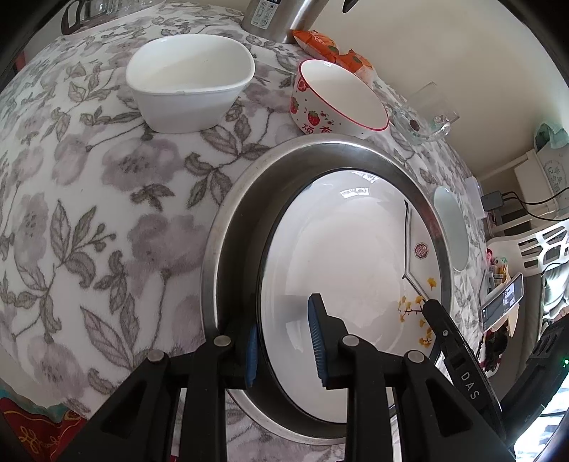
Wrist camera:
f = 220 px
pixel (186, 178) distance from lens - 6 in
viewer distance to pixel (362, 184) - 6 in
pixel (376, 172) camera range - 6 in
